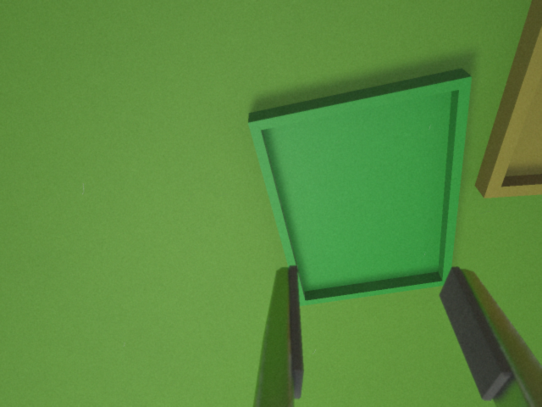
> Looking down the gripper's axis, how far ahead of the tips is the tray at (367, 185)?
0.124 m
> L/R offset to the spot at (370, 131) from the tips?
right: 0.029 m
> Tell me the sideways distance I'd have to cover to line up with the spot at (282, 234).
left: 0.019 m
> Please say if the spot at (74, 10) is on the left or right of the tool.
left
